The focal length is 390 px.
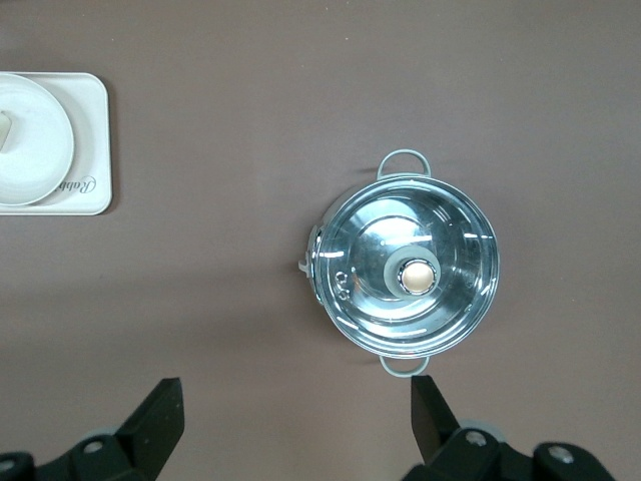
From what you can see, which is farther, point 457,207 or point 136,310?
point 136,310

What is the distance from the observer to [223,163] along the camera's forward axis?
0.621m

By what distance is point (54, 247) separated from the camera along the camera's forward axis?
628 millimetres

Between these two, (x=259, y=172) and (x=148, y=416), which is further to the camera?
(x=259, y=172)

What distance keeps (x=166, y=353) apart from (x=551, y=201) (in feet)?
2.247

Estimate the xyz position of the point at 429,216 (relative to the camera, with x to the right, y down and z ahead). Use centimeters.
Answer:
(16.1, -3.8, 58.7)

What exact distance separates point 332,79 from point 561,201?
42.3 centimetres

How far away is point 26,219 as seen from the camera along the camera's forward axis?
0.624 metres

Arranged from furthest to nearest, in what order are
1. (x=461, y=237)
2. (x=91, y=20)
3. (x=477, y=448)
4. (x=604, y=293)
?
(x=604, y=293) > (x=91, y=20) > (x=461, y=237) > (x=477, y=448)

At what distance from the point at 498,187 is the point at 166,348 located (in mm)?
609

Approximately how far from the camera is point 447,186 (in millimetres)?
502

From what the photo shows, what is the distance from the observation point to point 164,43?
0.603m

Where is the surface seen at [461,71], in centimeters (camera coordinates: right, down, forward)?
(21.9, -27.1, 61.1)

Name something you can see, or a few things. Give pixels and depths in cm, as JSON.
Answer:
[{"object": "plate", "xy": [35, 150], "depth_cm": 61.0}]

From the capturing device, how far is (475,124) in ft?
2.030

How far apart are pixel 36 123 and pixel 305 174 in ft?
1.421

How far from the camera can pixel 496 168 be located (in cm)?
62.5

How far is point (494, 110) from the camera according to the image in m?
0.617
